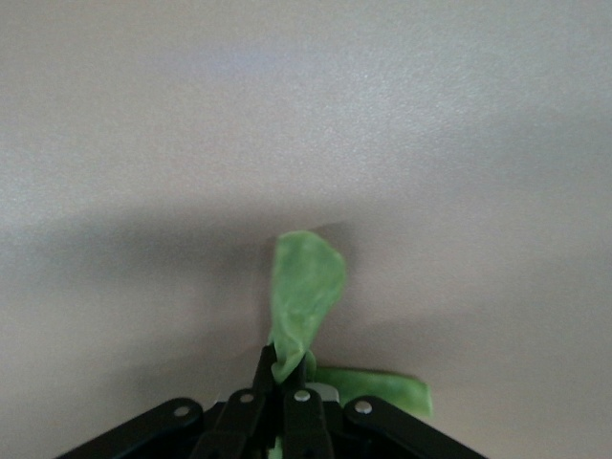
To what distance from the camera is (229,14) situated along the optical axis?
0.435 feet

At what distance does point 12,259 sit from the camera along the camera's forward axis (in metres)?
0.146

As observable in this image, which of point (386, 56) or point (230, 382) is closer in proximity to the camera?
point (386, 56)

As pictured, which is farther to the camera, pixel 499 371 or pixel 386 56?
pixel 499 371

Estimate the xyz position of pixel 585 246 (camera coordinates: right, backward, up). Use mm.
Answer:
(113, -149, -6)

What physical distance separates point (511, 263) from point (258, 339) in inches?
4.26

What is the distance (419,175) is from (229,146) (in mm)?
74

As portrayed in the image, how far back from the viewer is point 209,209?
0.144 metres

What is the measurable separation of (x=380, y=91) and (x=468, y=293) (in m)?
0.088

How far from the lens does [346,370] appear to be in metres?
0.155

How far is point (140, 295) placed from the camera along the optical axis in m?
0.149

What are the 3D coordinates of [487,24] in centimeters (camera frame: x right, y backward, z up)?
(6.6, -13.5, 7.6)

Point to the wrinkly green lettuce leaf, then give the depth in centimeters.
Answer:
(304, 292), 14.0 centimeters

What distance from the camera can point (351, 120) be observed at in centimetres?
14.0

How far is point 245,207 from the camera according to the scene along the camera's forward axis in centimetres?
14.4

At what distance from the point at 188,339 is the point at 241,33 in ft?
0.397

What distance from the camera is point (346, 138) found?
0.141m

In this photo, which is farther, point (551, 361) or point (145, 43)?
point (551, 361)
